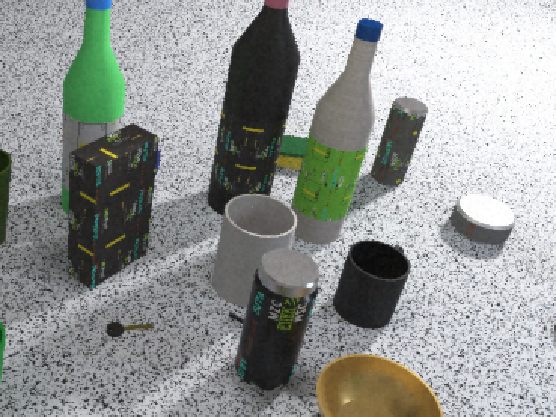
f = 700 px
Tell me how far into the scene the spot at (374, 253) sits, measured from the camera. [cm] 87.8
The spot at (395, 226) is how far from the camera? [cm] 104.6
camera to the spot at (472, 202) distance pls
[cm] 107.2
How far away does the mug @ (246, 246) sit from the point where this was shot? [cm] 79.0
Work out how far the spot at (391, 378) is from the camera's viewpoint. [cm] 75.9
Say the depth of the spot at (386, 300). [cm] 83.1
